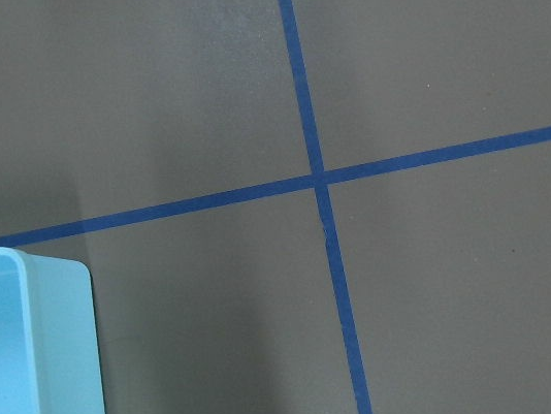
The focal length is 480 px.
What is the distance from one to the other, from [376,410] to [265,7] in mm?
323

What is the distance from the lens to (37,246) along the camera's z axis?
374 millimetres

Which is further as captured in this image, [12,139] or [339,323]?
[12,139]

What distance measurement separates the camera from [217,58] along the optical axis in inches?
15.09

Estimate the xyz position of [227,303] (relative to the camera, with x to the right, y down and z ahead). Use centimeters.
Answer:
(-3.7, 7.4, 36.5)

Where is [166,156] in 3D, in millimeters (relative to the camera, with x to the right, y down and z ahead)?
(-87, -40, 377)

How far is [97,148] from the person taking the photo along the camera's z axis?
1.247ft

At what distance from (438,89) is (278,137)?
12.8cm

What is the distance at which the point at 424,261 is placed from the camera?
14.25 inches

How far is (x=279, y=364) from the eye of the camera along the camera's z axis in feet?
1.177

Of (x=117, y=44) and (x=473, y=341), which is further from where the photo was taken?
(x=117, y=44)

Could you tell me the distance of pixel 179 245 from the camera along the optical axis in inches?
14.58

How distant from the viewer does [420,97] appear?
1.226ft

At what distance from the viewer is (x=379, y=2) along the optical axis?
0.382 m

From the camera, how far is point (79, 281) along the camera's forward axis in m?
0.348

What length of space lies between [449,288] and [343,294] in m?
0.079

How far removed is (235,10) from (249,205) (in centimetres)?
15.8

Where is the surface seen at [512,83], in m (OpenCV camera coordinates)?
(0.180, -0.094, 0.372)

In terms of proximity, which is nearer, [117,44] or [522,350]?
[522,350]

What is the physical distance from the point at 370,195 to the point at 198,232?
13.6cm

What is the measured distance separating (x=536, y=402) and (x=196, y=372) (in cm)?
25.1
